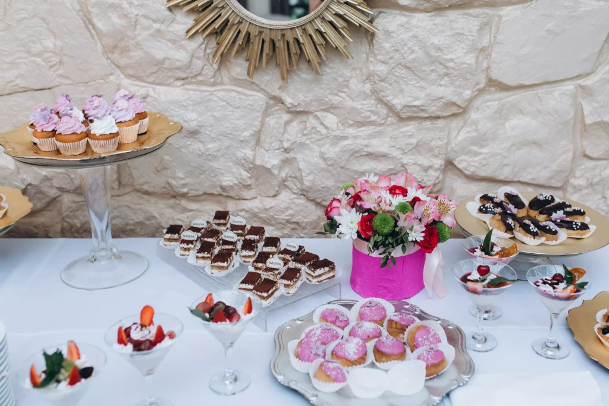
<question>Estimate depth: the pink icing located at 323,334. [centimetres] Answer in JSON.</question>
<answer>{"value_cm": 130.5}</answer>
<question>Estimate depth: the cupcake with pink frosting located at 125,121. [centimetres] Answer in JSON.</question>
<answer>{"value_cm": 147.7}</answer>
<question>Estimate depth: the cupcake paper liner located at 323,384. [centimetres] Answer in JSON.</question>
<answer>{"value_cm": 122.4}</answer>
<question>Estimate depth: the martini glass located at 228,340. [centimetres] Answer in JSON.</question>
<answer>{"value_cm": 122.1}</answer>
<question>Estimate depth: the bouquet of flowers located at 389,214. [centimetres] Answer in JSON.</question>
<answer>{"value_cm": 137.9}</answer>
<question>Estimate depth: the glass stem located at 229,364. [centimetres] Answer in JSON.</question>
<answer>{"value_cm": 125.8}</answer>
